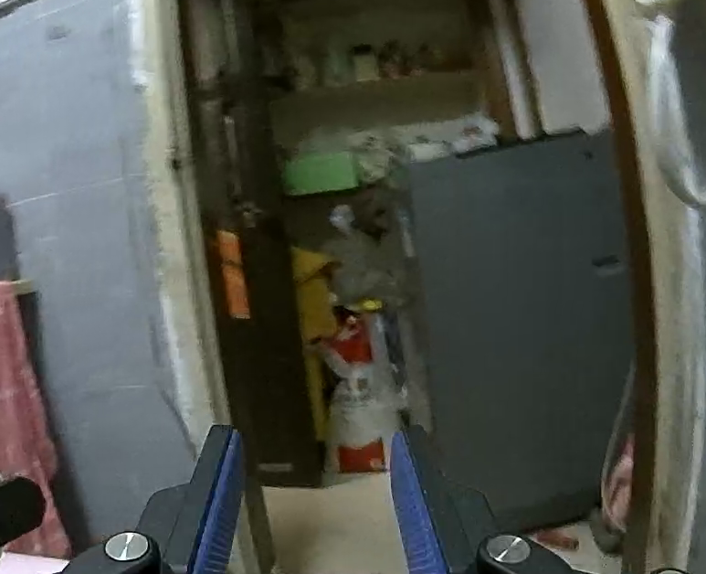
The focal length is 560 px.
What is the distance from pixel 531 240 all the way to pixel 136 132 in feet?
2.476

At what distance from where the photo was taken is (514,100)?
5.991ft

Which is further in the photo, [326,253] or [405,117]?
[405,117]

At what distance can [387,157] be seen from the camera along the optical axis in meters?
1.884

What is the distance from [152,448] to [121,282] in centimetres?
24.6

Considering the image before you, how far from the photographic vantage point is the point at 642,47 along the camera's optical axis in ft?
2.233

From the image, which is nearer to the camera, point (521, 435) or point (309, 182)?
point (521, 435)

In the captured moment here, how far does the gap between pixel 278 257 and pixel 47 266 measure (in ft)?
2.844

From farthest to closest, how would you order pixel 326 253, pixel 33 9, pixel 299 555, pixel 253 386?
pixel 326 253
pixel 253 386
pixel 299 555
pixel 33 9

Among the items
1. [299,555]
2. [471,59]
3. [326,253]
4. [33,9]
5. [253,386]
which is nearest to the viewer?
[33,9]

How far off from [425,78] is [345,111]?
318 mm

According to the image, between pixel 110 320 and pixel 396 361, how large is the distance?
3.532 ft

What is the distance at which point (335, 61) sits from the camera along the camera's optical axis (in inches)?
76.68

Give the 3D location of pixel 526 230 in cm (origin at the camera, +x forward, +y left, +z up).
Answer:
(107.6, -34.5, 11.1)

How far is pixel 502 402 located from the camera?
1.103 meters

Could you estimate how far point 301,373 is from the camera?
1.596 meters

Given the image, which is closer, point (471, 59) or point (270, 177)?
point (270, 177)

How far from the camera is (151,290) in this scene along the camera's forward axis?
0.744 meters

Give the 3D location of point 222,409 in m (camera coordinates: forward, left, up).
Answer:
(0.795, 0.190, -0.179)

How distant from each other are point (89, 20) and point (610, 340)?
113.0 centimetres

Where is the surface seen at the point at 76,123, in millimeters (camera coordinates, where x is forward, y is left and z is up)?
(721, 398, 240)

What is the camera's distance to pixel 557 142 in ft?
3.507

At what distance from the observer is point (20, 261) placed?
0.739 metres
